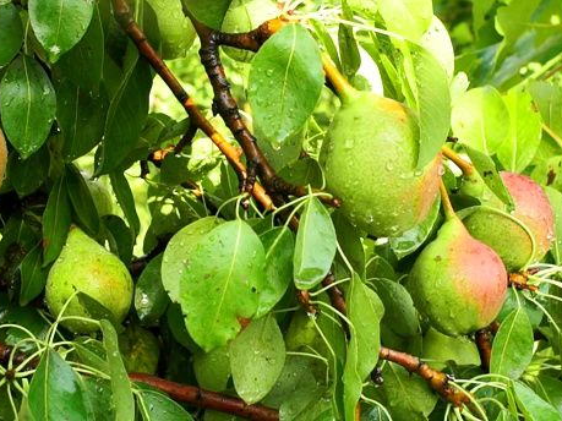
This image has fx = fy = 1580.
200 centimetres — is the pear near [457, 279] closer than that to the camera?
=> Yes.
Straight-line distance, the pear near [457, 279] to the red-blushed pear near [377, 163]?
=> 112 millimetres.
